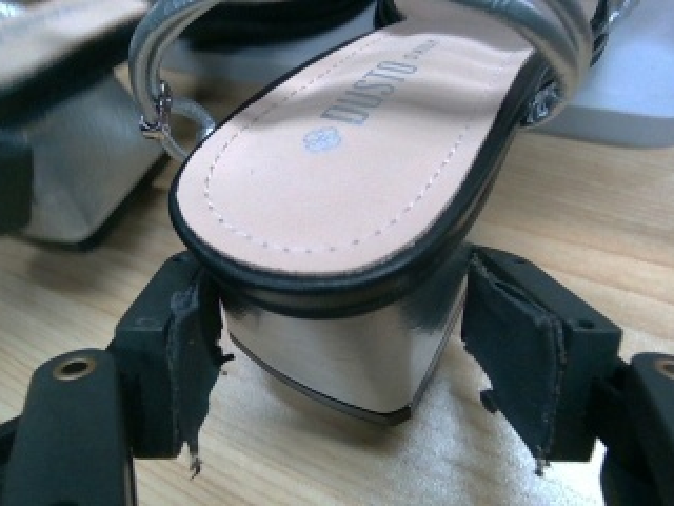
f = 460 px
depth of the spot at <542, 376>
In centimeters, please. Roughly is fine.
7 cm
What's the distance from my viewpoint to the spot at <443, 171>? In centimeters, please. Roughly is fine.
7 cm
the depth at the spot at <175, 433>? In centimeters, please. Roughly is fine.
6 cm
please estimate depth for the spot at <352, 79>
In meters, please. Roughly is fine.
0.09 m
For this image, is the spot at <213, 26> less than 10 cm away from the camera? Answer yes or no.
no
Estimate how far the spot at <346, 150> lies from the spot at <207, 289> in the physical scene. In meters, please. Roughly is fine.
0.03 m
